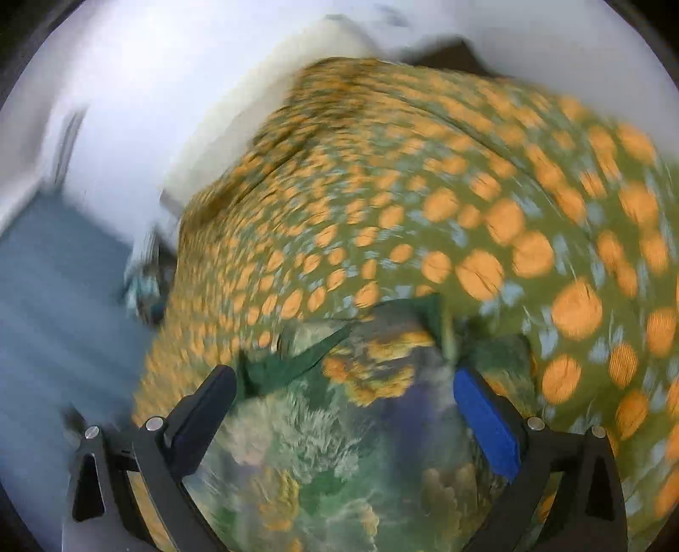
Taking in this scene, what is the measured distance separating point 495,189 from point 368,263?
0.188 m

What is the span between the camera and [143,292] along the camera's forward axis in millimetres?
1780

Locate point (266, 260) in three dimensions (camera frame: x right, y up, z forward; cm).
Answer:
(-17.5, 7.2, 57.6)

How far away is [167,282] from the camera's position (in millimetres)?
1972

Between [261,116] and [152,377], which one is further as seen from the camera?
[261,116]

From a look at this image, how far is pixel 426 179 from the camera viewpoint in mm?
337

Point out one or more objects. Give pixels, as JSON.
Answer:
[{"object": "grey-blue curtain", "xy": [51, 297]}]

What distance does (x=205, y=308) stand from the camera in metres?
0.735

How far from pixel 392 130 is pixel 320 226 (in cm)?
27.3

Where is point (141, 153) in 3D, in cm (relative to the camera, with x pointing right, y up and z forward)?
(-149.7, 102.5, 128.9)

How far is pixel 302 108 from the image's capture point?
2.985 feet

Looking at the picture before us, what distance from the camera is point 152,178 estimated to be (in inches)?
58.32

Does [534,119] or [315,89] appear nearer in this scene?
[534,119]

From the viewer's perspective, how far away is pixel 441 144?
0.348 m

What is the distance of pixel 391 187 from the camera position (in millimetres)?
385

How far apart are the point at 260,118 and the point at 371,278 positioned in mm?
1484

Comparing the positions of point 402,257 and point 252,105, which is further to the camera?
point 252,105

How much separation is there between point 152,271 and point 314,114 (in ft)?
6.444
